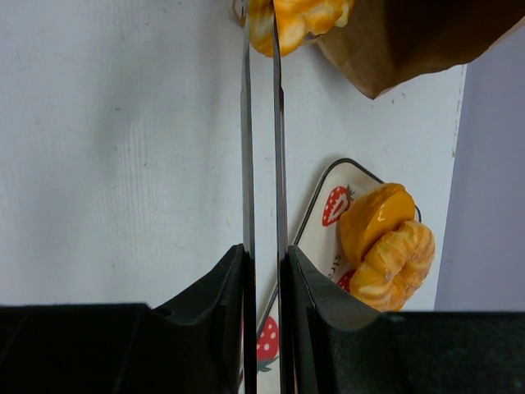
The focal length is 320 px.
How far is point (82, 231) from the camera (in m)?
0.27
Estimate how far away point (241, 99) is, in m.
0.32
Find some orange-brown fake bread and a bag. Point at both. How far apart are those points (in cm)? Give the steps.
Orange-brown fake bread: pixel (376, 213), depth ≈ 38.1 cm
Bag: pixel (392, 41), depth ≈ 30.5 cm
Gap in the image plane ≈ 16.7 cm
Depth gap = 38.1 - 30.5 = 7.6 cm
Distance = √(gap in the image plane² + depth gap²) = √(16.7² + 7.6²) = 18.3 cm
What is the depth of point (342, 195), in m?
0.44
